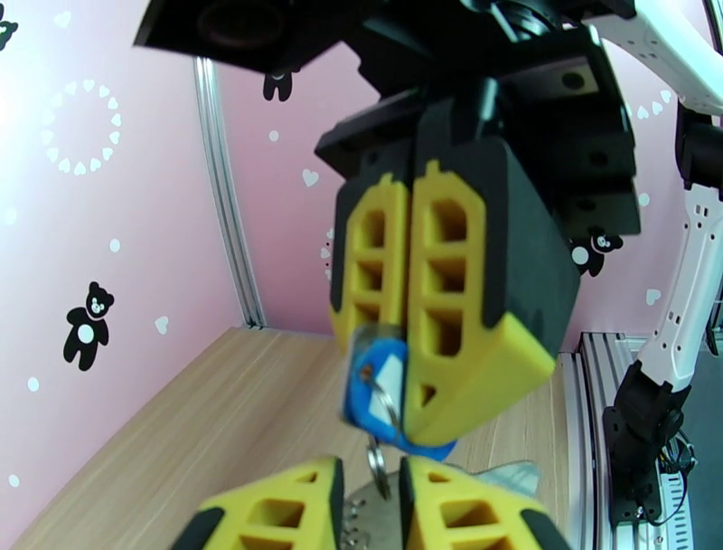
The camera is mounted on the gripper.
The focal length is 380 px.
Operator: i need the depth for the spot at 530,433
Robot: It's 44.2 cm away.
Operator: Work out how far the spot at 414,147 is from the camera's viewpoint.
Robot: Close to 10.0 cm.
Operator: Camera-to-spot at 323,240 range?
Robot: About 76.6 cm from the camera.
Operator: Any idea how far the spot at 414,147 is from the spot at 544,319?
Robot: 5.7 cm or so.
